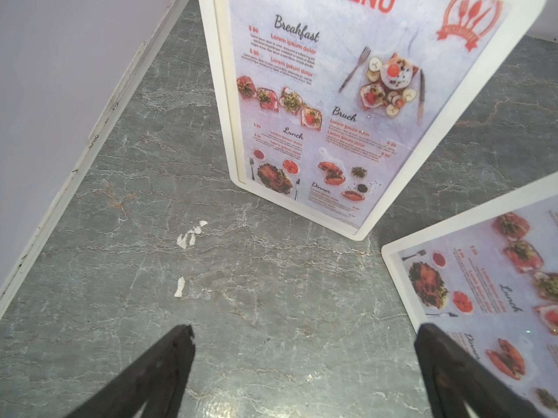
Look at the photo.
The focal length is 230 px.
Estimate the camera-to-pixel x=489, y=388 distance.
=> Approximately 5.9 cm.
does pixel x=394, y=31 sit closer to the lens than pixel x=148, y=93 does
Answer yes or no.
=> Yes
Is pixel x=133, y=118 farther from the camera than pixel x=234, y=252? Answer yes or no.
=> Yes
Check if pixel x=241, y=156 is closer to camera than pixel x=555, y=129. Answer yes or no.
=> Yes
